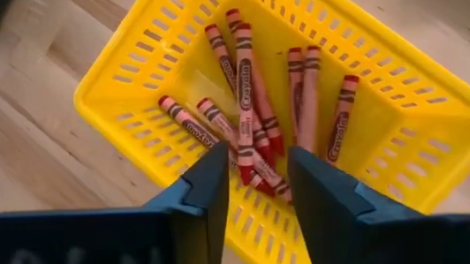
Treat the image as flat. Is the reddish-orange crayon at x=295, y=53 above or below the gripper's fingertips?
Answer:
above
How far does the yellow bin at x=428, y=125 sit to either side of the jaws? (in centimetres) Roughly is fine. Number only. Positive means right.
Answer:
8
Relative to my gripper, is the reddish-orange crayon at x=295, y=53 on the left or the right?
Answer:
right
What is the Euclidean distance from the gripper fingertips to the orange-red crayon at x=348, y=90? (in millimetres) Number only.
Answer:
78
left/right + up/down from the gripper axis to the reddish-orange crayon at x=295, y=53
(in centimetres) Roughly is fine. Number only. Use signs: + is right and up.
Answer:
(2, 3)
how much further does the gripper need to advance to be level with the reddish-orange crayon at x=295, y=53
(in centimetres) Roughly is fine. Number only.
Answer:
7
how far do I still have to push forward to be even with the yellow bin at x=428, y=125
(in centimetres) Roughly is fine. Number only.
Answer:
3
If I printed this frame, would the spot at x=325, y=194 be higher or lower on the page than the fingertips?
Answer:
lower
